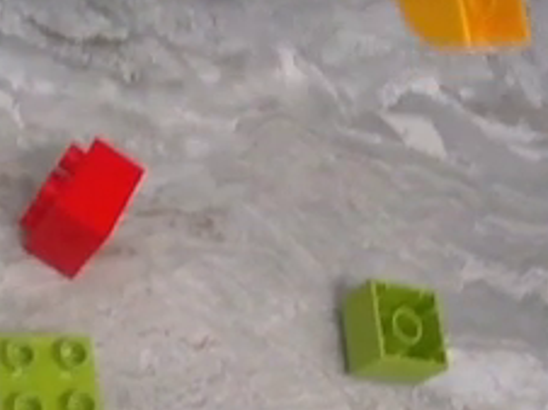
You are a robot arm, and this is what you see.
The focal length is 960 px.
Cropping away the upper part of the picture bit by bit, which of the lime green lego seen at (x=37, y=389) or the red lego seen at (x=76, y=212) is the last to remain?
The lime green lego
If I pad the canvas so the red lego seen at (x=76, y=212) ends up centred, which side needs the extra padding, left or right?
Left
